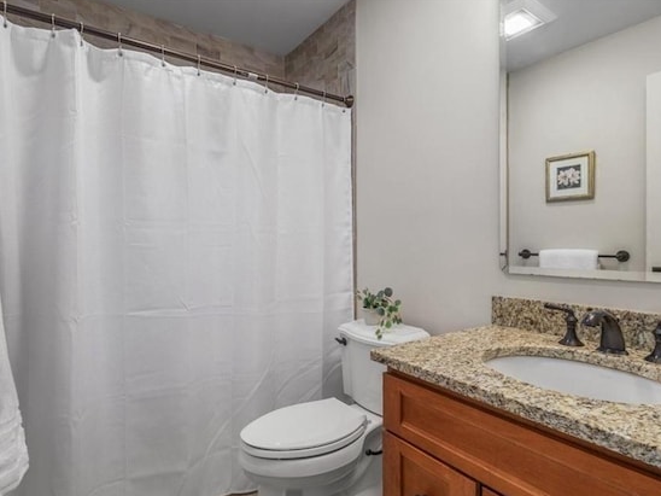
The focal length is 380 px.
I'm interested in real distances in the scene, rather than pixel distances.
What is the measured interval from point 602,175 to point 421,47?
3.06 ft

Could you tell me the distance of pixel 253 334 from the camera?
178 centimetres

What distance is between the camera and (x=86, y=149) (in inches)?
57.0

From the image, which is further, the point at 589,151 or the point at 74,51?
the point at 74,51

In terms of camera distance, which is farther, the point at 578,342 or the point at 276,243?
the point at 276,243

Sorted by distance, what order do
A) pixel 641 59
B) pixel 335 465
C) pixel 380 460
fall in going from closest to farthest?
pixel 641 59 → pixel 335 465 → pixel 380 460

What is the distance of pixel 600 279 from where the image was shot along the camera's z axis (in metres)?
1.08

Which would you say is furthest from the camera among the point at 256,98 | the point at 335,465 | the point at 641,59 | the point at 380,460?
the point at 256,98

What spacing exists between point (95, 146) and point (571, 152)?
1654 millimetres

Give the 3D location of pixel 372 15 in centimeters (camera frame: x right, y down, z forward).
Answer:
(21, -114, 188)

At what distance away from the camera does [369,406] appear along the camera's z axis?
59.9 inches

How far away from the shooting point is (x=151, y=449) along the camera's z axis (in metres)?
1.58

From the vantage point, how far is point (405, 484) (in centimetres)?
95

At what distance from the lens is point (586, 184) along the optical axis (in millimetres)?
1123

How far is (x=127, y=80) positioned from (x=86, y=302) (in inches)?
33.7

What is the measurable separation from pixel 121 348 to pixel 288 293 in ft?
2.38

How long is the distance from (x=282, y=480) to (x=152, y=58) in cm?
162

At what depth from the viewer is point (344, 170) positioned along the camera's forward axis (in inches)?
80.1

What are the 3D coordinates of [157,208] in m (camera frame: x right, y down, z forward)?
(-0.69, -0.16, 1.57)

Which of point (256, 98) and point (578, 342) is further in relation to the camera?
point (256, 98)

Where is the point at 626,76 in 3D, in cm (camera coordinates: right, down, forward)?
(83, -48, 104)

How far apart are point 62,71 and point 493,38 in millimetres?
1533

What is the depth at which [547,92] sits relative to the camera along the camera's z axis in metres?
1.23
